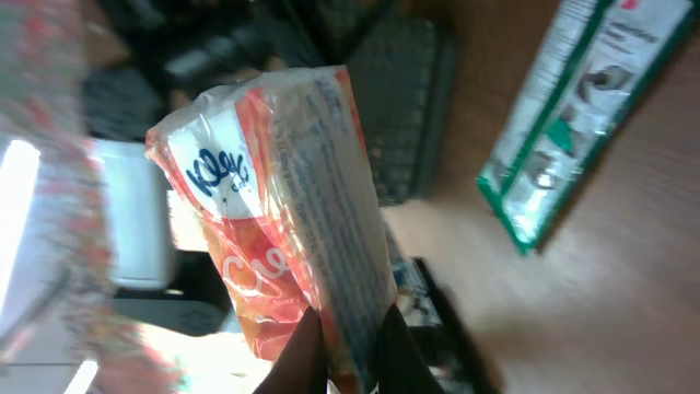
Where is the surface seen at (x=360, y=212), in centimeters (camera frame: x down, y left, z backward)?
(0.4, -0.3, -8.3)

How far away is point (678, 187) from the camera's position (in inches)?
10.13

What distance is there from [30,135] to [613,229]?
3.525 metres

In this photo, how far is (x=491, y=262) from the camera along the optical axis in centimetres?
48.6

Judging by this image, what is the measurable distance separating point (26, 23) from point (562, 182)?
331.7 centimetres

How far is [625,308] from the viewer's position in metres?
0.294

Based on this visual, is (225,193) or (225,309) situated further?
(225,309)

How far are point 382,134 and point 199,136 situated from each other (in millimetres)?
572

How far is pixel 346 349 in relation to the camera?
0.081 m

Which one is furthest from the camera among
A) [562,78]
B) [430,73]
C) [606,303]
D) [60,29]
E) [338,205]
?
[60,29]

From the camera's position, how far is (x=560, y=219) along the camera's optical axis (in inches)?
14.43

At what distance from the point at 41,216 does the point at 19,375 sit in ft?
4.177

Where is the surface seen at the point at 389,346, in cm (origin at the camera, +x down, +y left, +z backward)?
(3.0, -0.9, -7.0)

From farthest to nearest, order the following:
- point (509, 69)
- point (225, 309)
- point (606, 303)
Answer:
1. point (509, 69)
2. point (225, 309)
3. point (606, 303)

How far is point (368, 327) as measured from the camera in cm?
8.4

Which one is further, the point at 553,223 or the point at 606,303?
the point at 553,223

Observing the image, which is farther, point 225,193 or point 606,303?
point 606,303

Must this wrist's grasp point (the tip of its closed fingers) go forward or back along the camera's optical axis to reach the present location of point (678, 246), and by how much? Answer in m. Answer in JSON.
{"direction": "forward", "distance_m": 0.161}

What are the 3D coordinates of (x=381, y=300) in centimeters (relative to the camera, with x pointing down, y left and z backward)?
(2.5, -0.8, -8.6)

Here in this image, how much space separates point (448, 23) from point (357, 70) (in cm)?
21.0

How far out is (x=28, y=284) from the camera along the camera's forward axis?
287.5 cm

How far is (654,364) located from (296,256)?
0.335 metres

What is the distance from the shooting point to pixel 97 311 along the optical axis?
3163mm

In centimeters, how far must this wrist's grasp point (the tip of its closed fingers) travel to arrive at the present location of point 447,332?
53.0

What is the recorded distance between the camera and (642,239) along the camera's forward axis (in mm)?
281

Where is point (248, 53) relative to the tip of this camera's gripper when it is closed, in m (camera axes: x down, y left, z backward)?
(-0.152, 0.080, -0.196)

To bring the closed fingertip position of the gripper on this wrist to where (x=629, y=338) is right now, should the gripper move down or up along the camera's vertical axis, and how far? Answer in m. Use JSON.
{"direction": "down", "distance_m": 0.083}
